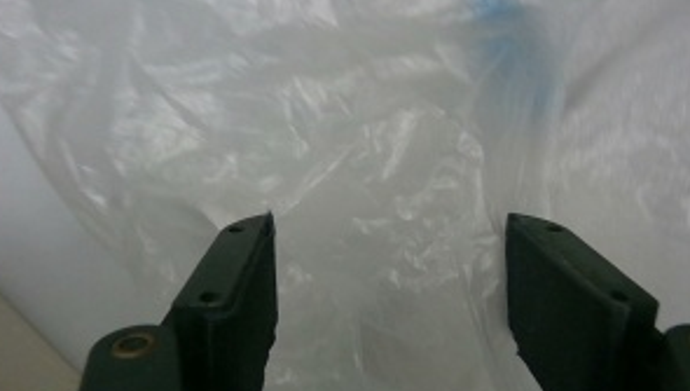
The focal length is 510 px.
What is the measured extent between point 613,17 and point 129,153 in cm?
16.8

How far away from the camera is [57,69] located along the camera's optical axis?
18.7 cm

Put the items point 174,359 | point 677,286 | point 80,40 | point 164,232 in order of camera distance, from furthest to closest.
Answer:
point 80,40 → point 164,232 → point 677,286 → point 174,359

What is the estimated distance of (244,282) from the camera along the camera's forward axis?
8.0 cm

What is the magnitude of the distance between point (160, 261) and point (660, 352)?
0.14 m

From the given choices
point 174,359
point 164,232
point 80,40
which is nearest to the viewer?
point 174,359

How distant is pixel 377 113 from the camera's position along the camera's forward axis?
0.551ft

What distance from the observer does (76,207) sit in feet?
0.56

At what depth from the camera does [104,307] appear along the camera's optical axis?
0.16 metres

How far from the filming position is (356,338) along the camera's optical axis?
0.15 meters

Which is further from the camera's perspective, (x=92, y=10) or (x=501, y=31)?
(x=92, y=10)

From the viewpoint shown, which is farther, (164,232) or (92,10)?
(92,10)

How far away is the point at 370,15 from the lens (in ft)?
0.59

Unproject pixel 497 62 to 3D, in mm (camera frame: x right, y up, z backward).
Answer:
(50, 44, -169)

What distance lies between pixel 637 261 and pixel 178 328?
132 millimetres

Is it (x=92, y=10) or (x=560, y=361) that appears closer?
(x=560, y=361)

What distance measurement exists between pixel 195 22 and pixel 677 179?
0.551ft

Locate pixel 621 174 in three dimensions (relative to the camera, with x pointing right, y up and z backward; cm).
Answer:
(8.4, 0.6, -15.4)

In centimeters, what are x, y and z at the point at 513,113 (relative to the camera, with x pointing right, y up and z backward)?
(5.4, 2.6, -16.3)

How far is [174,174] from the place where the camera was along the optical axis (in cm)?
16.9

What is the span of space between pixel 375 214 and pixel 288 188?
0.03m

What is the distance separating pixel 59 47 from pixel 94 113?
33 mm

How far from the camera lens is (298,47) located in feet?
0.58
